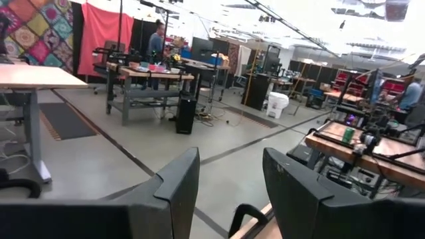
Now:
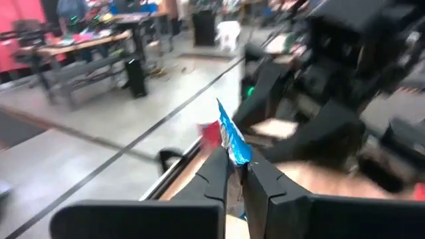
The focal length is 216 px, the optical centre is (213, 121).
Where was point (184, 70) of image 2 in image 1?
[228, 122]
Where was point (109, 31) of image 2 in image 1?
[178, 70]
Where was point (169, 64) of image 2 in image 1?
[215, 111]
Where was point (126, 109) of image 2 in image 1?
[167, 140]
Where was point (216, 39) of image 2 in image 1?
[265, 103]
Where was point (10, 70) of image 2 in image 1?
[87, 75]
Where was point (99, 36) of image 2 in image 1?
[170, 72]
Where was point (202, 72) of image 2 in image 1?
[245, 129]
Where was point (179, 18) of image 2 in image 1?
[235, 75]
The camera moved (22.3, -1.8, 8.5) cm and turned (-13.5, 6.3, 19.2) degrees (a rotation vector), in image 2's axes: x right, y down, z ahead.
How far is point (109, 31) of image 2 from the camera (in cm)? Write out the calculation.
Match in image 1: (178, 70)
Lens distortion: small
Corrected for the turn = (178, 70) rotated by (13.5, -6.3, -19.2) degrees = (124, 31)
Disparity in x = 124 - 109 = 15 px
Pixels from centre = 124 - 213 = -89 px
Depth = (focal length × move right - pixels from centre × move ahead) / disparity = (216 × 22.3 - (-89) × 8.5) / 15 = (4816.8 - (-756.5)) / 15 = 5573.3 / 15 = 371.6 cm
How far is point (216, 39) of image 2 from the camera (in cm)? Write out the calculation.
Match in image 1: (265, 103)
Lens distortion: small
Corrected for the turn = (265, 103) rotated by (13.5, -6.3, -19.2) degrees = (225, 38)
Disparity in x = 225 - 216 = 9 px, too small to triangulate
Depth by eye ≈ 541.2 cm
